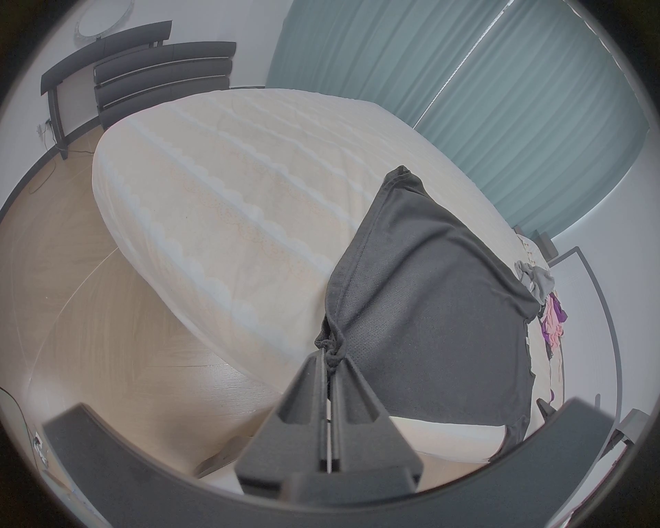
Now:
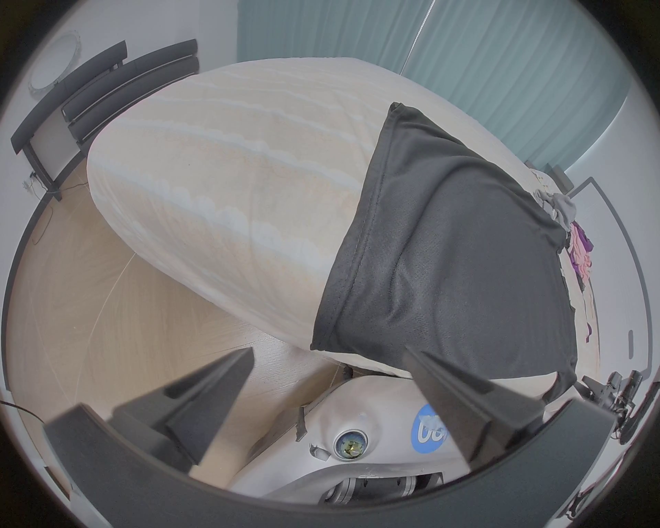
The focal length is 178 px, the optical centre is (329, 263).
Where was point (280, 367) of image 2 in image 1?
[239, 395]
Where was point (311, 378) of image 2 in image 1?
[268, 411]
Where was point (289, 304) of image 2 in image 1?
[256, 368]
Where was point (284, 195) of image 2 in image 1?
[267, 278]
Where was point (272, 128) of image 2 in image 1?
[272, 191]
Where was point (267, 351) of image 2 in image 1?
[229, 377]
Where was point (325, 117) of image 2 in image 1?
[326, 184]
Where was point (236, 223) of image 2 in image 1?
[221, 296]
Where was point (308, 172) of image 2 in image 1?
[294, 253]
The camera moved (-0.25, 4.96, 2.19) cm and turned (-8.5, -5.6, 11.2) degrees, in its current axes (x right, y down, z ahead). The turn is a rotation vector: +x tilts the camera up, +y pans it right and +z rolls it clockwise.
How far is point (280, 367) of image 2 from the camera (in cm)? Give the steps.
In image 1: (239, 395)
Lens distortion: too large to triangulate
Depth by eye ≈ 43.3 cm
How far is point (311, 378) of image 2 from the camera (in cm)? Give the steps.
In image 1: (268, 411)
Lens distortion: too large to triangulate
Depth by eye ≈ 43.2 cm
